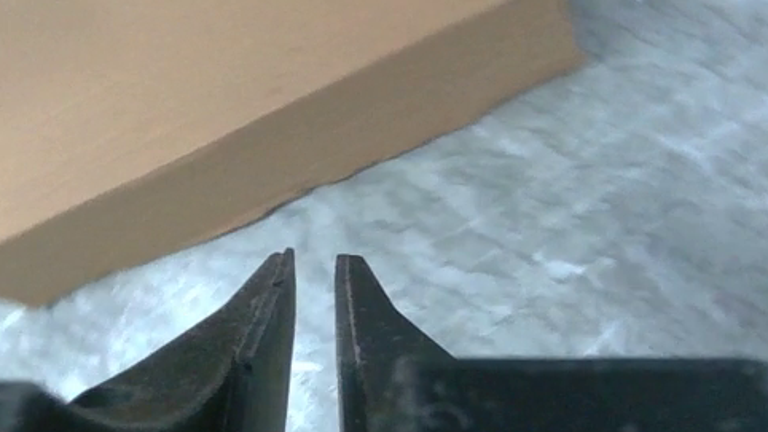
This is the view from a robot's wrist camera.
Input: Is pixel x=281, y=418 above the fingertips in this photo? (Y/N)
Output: N
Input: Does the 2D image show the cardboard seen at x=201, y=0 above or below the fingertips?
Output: above
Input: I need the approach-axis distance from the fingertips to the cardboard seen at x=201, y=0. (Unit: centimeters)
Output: 12 centimeters
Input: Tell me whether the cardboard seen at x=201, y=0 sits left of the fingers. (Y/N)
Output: Y
